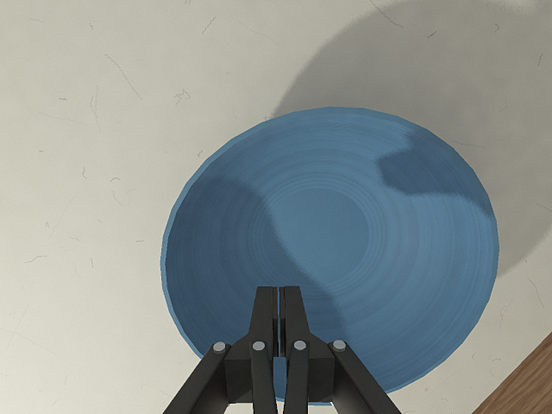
depth at the bowl @ (337, 235) ... 0.244 meters
depth reading for the surface at (282, 159) ... 0.211 meters
measured depth of the surface at (85, 141) ... 0.225 meters
